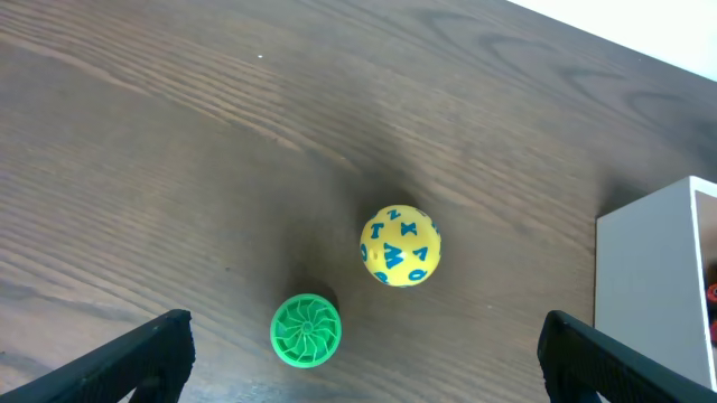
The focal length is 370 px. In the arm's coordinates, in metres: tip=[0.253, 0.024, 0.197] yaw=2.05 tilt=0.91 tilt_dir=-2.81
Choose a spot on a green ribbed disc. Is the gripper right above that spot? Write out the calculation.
Green ribbed disc: pixel (305, 329)
Going straight down, the gripper lands at: (310, 357)
Gap right in the picture ~ -0.005 m
Gap up in the picture ~ 0.018 m
Picture right, in the arm's axes = (cos(yaw), sin(yaw)) = (cos(2.05), sin(2.05)) = (-0.461, 0.887)
Picture up, in the arm's axes = (-sin(yaw), cos(yaw)) = (-0.887, -0.461)
Move = gap right * picture right + gap up * picture up = -0.005 * (-0.461, 0.887) + 0.018 * (-0.887, -0.461) = (-0.014, -0.013) m
Target = tip + move = (0.253, 0.024) + (-0.014, -0.013) = (0.239, 0.011) m
Distance to move = sqrt((-0.014)**2 + (-0.013)**2) = 0.019 m
Lined up (within 0.02 m)? 0.019 < 0.02, so yes
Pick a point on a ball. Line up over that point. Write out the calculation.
Ball: pixel (400, 246)
Going straight down, the gripper lands at: (310, 357)
Gap right in the picture ~ 0.057 m
Gap up in the picture ~ 0.073 m
Picture right, in the arm's axes = (cos(yaw), sin(yaw)) = (cos(2.05), sin(2.05)) = (-0.461, 0.887)
Picture up, in the arm's axes = (-sin(yaw), cos(yaw)) = (-0.887, -0.461)
Move = gap right * picture right + gap up * picture up = 0.057 * (-0.461, 0.887) + 0.073 * (-0.887, -0.461) = (-0.091, 0.017) m
Target = tip + move = (0.253, 0.024) + (-0.091, 0.017) = (0.162, 0.041) m
Distance to move = sqrt((-0.091)**2 + 0.017**2) = 0.093 m
Lined up already (within 0.02 m)? 0.093 >= 0.02, so no
